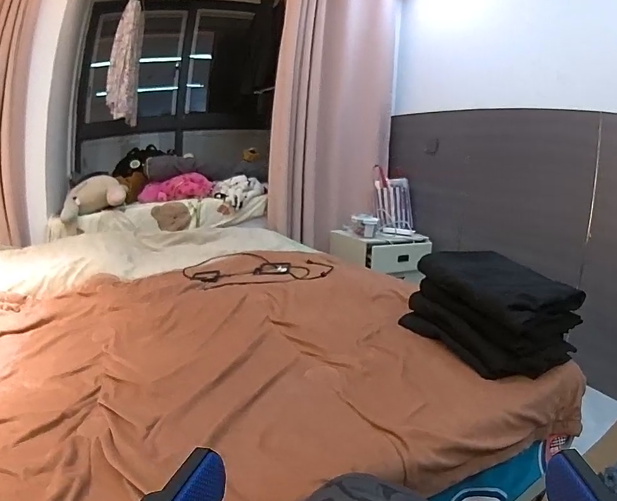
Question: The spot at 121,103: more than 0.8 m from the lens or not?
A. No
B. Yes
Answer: B.

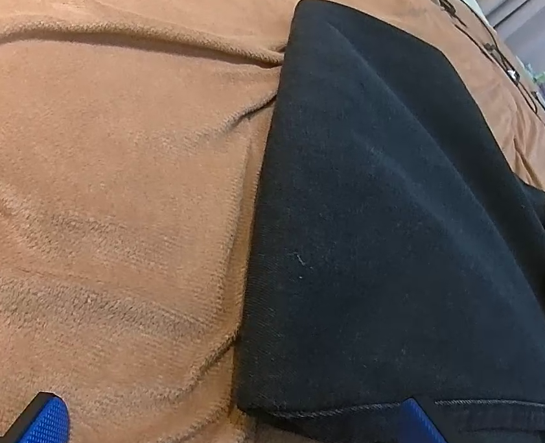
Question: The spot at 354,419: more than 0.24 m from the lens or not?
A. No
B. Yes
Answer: A.

